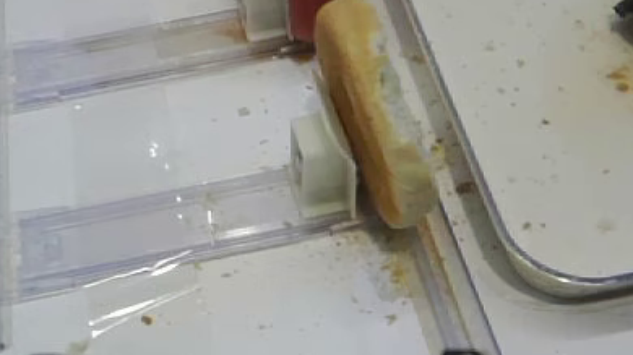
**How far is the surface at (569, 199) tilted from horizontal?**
0 deg.

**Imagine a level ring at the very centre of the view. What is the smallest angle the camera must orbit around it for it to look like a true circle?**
36 deg.

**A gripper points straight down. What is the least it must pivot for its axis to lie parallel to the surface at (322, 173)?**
0 deg.

